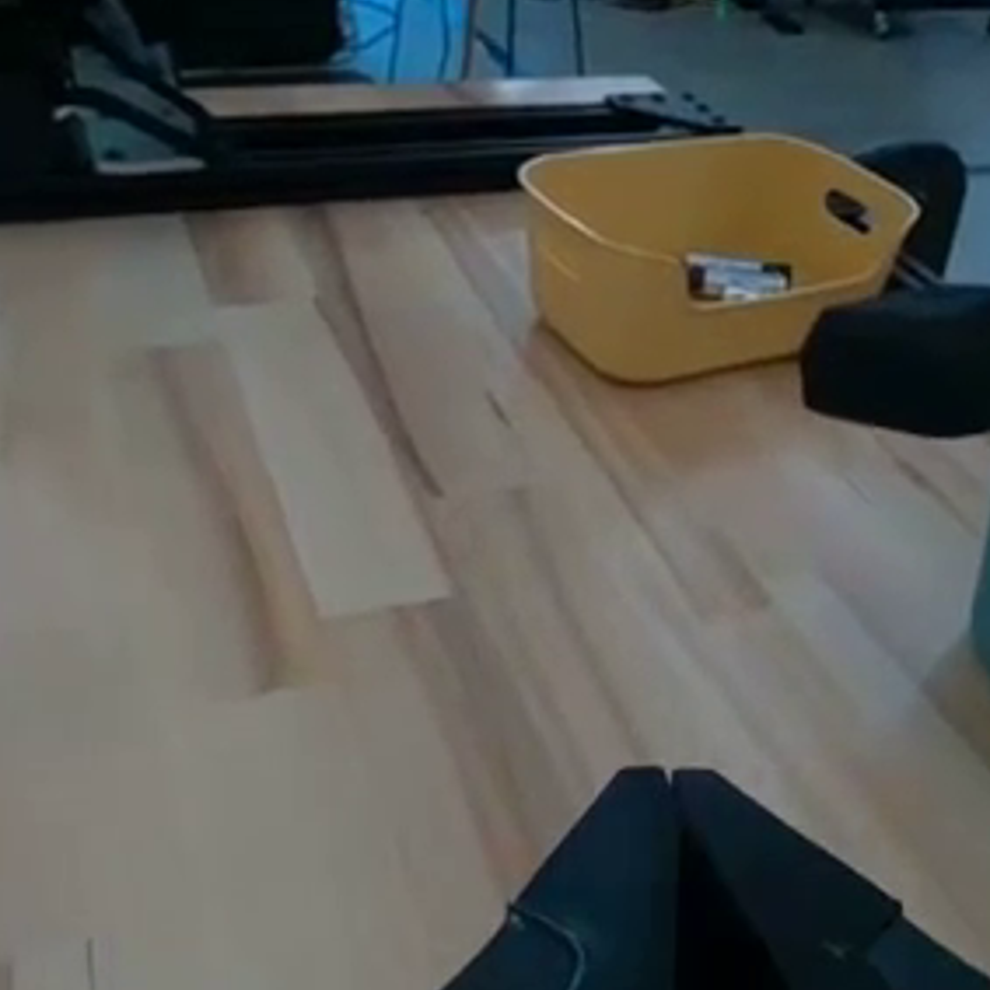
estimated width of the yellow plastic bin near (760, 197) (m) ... 0.160
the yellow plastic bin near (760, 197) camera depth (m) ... 0.524
